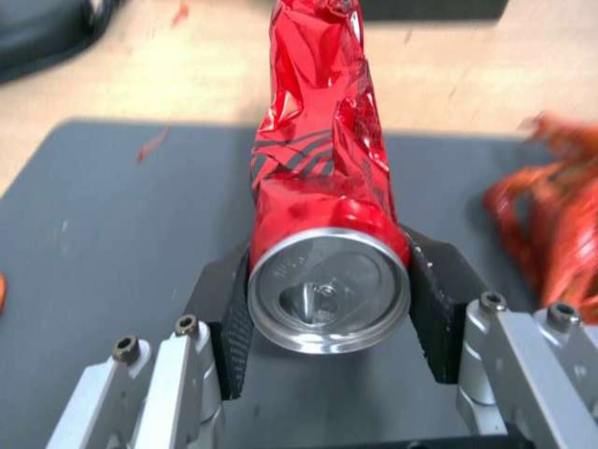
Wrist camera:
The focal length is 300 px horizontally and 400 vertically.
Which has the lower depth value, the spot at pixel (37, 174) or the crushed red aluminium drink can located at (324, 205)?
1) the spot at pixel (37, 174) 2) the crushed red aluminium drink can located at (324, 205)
2
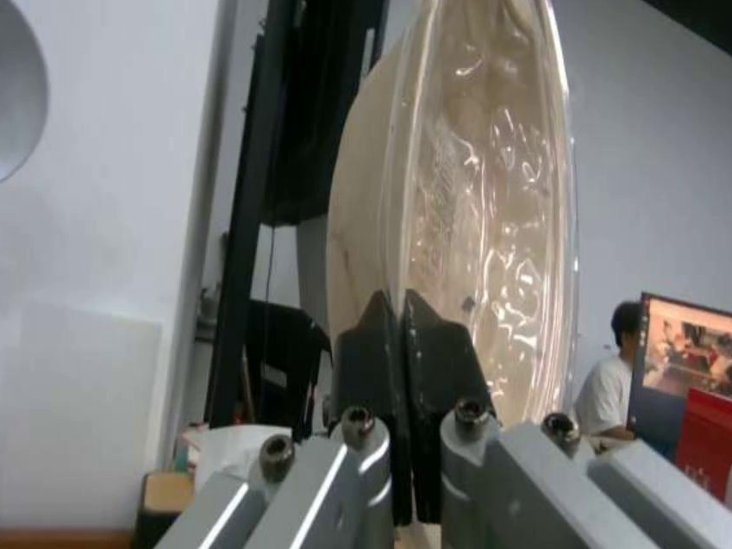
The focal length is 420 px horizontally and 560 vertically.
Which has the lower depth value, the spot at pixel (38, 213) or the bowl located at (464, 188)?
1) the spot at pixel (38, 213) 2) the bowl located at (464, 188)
2
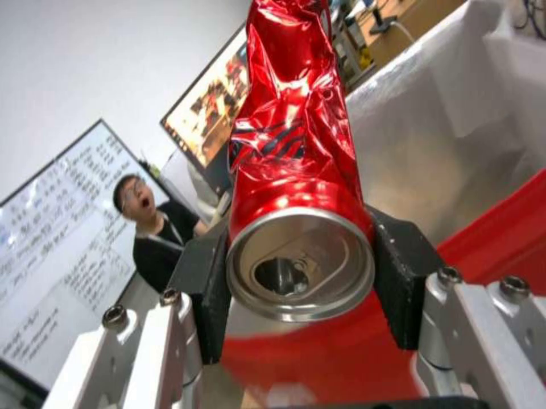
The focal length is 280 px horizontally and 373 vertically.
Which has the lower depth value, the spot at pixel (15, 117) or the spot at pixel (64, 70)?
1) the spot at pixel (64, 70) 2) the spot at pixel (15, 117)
2
